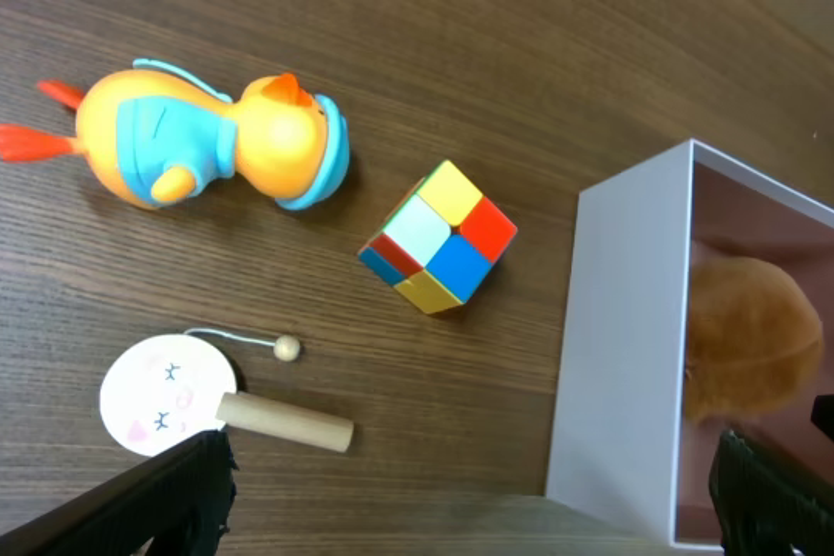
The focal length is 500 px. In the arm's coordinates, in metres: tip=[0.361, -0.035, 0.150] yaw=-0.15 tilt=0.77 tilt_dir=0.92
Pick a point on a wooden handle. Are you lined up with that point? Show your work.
Wooden handle: pixel (278, 419)
Spot straight below the gripper: (328, 410)
Offset right in the image ≈ -0.022 m
Offset up in the image ≈ -0.003 m
Image right, in the arm's axes = (cos(yaw), sin(yaw)) = (cos(-0.15), sin(-0.15)) = (0.989, -0.149)
Image up, in the arm's axes = (-sin(yaw), cos(yaw)) = (0.149, 0.989)
Move = offset right × image right + offset up × image up = -0.022 × (0.989, -0.149) + (-0.003) × (0.149, 0.989) = (-0.022, 0.000) m
Goal = tip + move = (0.361, -0.035) + (-0.022, 0.000) = (0.339, -0.035) m
Length of the move = √((-0.022)² + 0.000²) = 0.022 m
Lined up (within 0.02 m)? 0.022 ≥ 0.02, so no
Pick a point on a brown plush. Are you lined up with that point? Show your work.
Brown plush: pixel (756, 326)
Spot straight below the gripper: (328, 410)
Offset right in the image ≈ 0.229 m
Offset up in the image ≈ 0.047 m
Image right, in the arm's axes = (cos(yaw), sin(yaw)) = (cos(-0.15), sin(-0.15)) = (0.989, -0.149)
Image up, in the arm's axes = (-sin(yaw), cos(yaw)) = (0.149, 0.989)
Move = offset right × image right + offset up × image up = 0.229 × (0.989, -0.149) + 0.047 × (0.149, 0.989) = (0.233, 0.012) m
Goal = tip + move = (0.361, -0.035) + (0.233, 0.012) = (0.594, -0.023) m
Length of the move = √(0.233² + 0.012²) = 0.233 m
Lined up (within 0.02 m)? 0.233 ≥ 0.02, so no
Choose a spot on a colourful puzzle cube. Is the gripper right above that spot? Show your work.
Colourful puzzle cube: pixel (439, 244)
Spot straight below the gripper: (328, 410)
Offset right in the image ≈ 0.037 m
Offset up in the image ≈ 0.074 m
Image right, in the arm's axes = (cos(yaw), sin(yaw)) = (cos(-0.15), sin(-0.15)) = (0.989, -0.149)
Image up, in the arm's axes = (-sin(yaw), cos(yaw)) = (0.149, 0.989)
Move = offset right × image right + offset up × image up = 0.037 × (0.989, -0.149) + 0.074 × (0.149, 0.989) = (0.048, 0.068) m
Goal = tip + move = (0.361, -0.035) + (0.048, 0.068) = (0.409, 0.033) m
Length of the move = √(0.048² + 0.068²) = 0.083 m
Lined up (within 0.02 m)? 0.083 ≥ 0.02, so no
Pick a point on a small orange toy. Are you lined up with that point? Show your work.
Small orange toy: pixel (166, 138)
Spot straight below the gripper: (328, 410)
Offset right in the image ≈ -0.074 m
Offset up in the image ≈ 0.101 m
Image right, in the arm's axes = (cos(yaw), sin(yaw)) = (cos(-0.15), sin(-0.15)) = (0.989, -0.149)
Image up, in the arm's axes = (-sin(yaw), cos(yaw)) = (0.149, 0.989)
Move = offset right × image right + offset up × image up = -0.074 × (0.989, -0.149) + 0.101 × (0.149, 0.989) = (-0.058, 0.111) m
Goal = tip + move = (0.361, -0.035) + (-0.058, 0.111) = (0.303, 0.076) m
Length of the move = √((-0.058)² + 0.111²) = 0.125 m
Lined up (within 0.02 m)? 0.125 ≥ 0.02, so no
